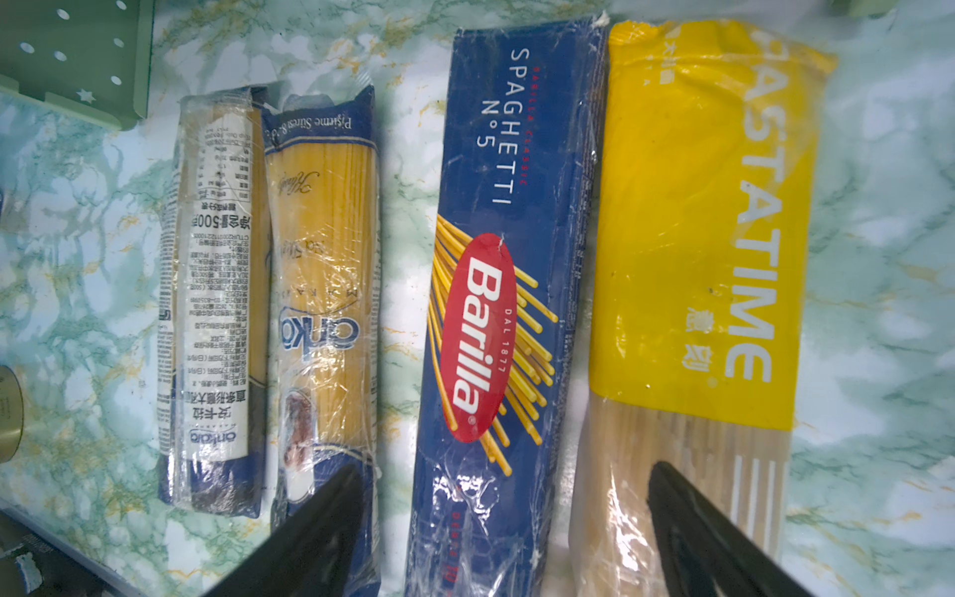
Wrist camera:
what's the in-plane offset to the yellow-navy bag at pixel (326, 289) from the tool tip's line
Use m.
0.097 m left, 0.004 m up
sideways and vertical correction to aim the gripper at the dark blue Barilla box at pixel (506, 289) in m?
0.003 m right, 0.023 m up
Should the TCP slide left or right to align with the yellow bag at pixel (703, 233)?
Right
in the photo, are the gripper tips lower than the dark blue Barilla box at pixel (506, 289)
Yes
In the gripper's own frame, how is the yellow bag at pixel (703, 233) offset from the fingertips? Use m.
0.077 m right, 0.048 m up, 0.061 m forward
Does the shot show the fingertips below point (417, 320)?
Yes
